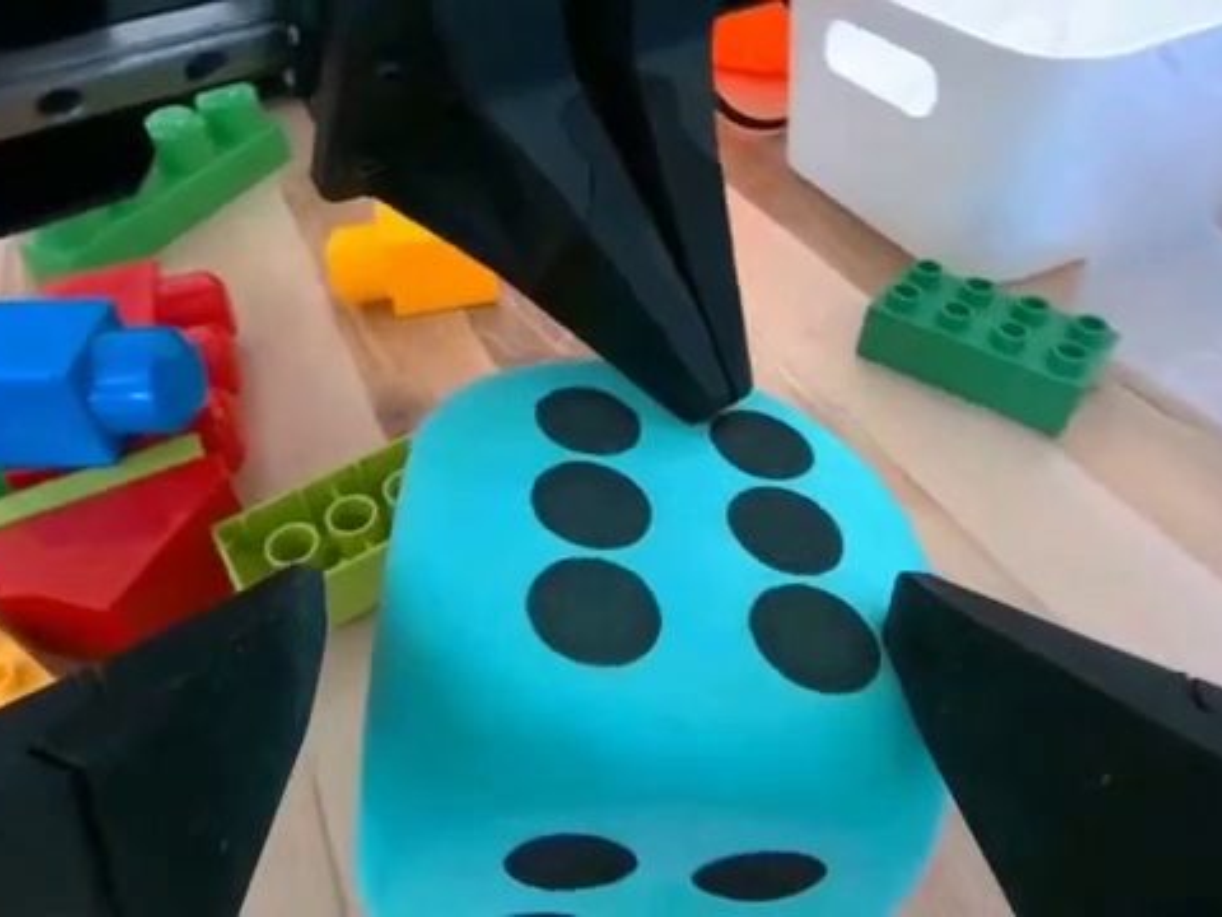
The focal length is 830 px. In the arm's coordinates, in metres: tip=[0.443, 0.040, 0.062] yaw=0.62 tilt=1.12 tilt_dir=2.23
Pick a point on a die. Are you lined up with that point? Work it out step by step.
Die: at (645, 750)
Going straight down, the gripper lands at: (616, 602)
Offset right in the picture ≈ 0.002 m
Offset up in the picture ≈ -0.021 m
Picture right, in the arm's axes = (cos(yaw), sin(yaw)) = (cos(0.62), sin(0.62)) = (0.814, 0.581)
Picture up, in the arm's axes = (-sin(yaw), cos(yaw)) = (-0.581, 0.814)
Move = offset right · picture right + offset up · picture up = 0.002 · (0.814, 0.581) + (-0.021) · (-0.581, 0.814) = (0.014, -0.016) m
New position = tip + move = (0.443, 0.040) + (0.014, -0.016) = (0.457, 0.024) m
Distance to move = √(0.014² + (-0.016)²) = 0.021 m
Lined up (within 0.02 m)? 0.021 ≥ 0.02, so no
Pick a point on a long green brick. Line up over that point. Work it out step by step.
Long green brick: at (322, 526)
Going straight down, the gripper lands at: (616, 602)
Offset right in the picture ≈ -0.073 m
Offset up in the picture ≈ 0.074 m
Picture right, in the arm's axes = (cos(yaw), sin(yaw)) = (cos(0.62), sin(0.62)) = (0.814, 0.581)
Picture up, in the arm's axes = (-sin(yaw), cos(yaw)) = (-0.581, 0.814)
Move = offset right · picture right + offset up · picture up = -0.073 · (0.814, 0.581) + 0.074 · (-0.581, 0.814) = (-0.102, 0.018) m
New position = tip + move = (0.443, 0.040) + (-0.102, 0.018) = (0.341, 0.058) m
Distance to move = √((-0.102)² + 0.018²) = 0.104 m
Lined up before moving (within 0.02 m)? 0.104 ≥ 0.02, so no
